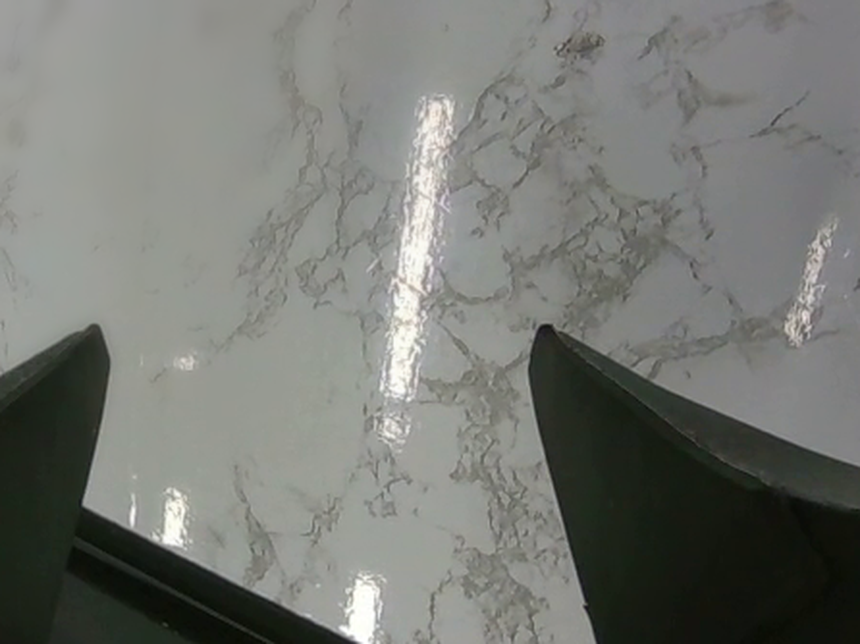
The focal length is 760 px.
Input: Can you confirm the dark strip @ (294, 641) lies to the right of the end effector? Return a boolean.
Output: False
